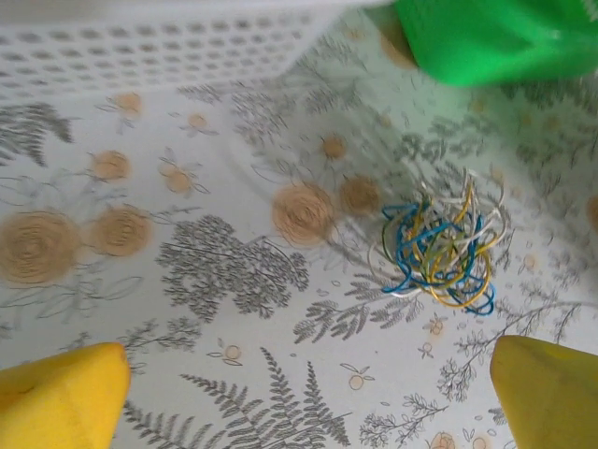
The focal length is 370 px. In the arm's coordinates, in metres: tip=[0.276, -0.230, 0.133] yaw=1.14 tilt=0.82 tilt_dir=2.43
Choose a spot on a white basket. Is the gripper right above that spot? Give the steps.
White basket: at (63, 47)
Where the gripper would land: (248, 353)
Offset right in the image ≈ -0.091 m
Offset up in the image ≈ 0.120 m
Image right, in the arm's axes = (cos(yaw), sin(yaw)) = (cos(1.14), sin(1.14)) = (0.418, 0.909)
Image up, in the arm's axes = (-sin(yaw), cos(yaw)) = (-0.909, 0.418)
Move = offset right * image right + offset up * image up = -0.091 * (0.418, 0.909) + 0.120 * (-0.909, 0.418) = (-0.147, -0.033) m
New position = tip + move = (0.276, -0.230) + (-0.147, -0.033) = (0.129, -0.263) m
Length of the move = sqrt((-0.147)^2 + (-0.033)^2) = 0.151 m
Lined up (within 0.02 m)? 0.151 >= 0.02, so no
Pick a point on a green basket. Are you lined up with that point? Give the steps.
Green basket: at (468, 42)
Where the gripper would land: (248, 353)
Offset right in the image ≈ 0.125 m
Offset up in the image ≈ 0.188 m
Image right, in the arm's axes = (cos(yaw), sin(yaw)) = (cos(1.14), sin(1.14)) = (0.418, 0.909)
Image up, in the arm's axes = (-sin(yaw), cos(yaw)) = (-0.909, 0.418)
Move = offset right * image right + offset up * image up = 0.125 * (0.418, 0.909) + 0.188 * (-0.909, 0.418) = (-0.119, 0.192) m
New position = tip + move = (0.276, -0.230) + (-0.119, 0.192) = (0.157, -0.038) m
Length of the move = sqrt((-0.119)^2 + 0.192^2) = 0.226 m
Lined up (within 0.02 m)? 0.226 >= 0.02, so no
